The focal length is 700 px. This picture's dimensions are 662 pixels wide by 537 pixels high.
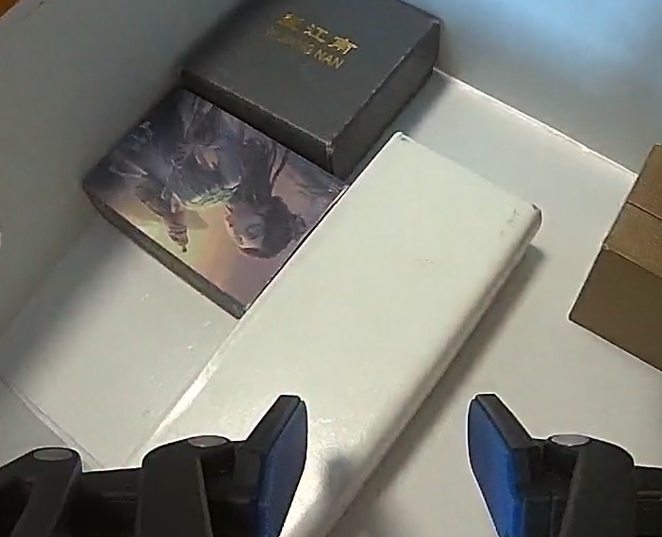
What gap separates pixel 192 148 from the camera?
23.7 centimetres

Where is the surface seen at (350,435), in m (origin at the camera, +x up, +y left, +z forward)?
(-0.044, -0.005, 0.181)

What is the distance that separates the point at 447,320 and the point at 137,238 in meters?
0.112

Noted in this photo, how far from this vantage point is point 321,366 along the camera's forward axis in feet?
0.612

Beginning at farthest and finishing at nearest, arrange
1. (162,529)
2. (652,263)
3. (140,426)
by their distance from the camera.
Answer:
(140,426), (652,263), (162,529)

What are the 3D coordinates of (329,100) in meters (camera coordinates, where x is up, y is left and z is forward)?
(0.056, 0.001, 0.228)

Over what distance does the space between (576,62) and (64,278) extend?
0.623 ft

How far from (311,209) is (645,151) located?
4.45 inches

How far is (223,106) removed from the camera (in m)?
0.243

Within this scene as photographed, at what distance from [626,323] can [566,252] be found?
35mm

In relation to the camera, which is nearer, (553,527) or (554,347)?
(553,527)

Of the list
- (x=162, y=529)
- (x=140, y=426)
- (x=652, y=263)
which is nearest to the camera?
(x=162, y=529)

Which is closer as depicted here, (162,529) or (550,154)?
(162,529)

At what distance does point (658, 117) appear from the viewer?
20.3 cm

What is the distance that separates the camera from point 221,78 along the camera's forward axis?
0.238 meters

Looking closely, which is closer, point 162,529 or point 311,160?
point 162,529

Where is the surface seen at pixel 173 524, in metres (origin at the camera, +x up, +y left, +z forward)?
(-0.031, 0.019, 0.079)

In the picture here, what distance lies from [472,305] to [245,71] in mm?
116

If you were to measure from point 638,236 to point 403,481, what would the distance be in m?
0.094

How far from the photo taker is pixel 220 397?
0.187 m

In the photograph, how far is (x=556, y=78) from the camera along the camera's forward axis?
220mm

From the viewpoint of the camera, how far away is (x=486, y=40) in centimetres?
22.8

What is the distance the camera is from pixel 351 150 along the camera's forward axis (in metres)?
0.231
